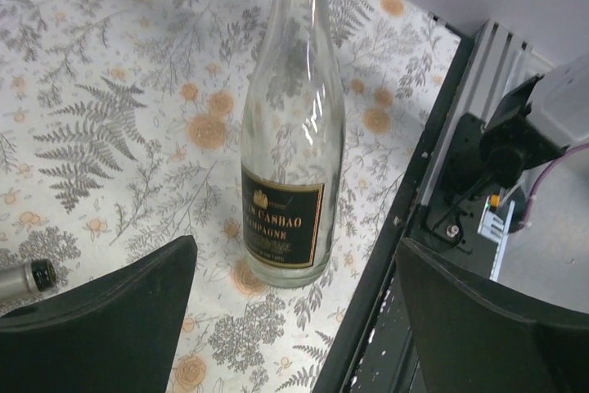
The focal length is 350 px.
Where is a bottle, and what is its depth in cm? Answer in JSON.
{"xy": [292, 138], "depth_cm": 24.1}
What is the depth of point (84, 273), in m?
0.331
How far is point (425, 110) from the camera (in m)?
0.501
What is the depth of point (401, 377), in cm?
37.5
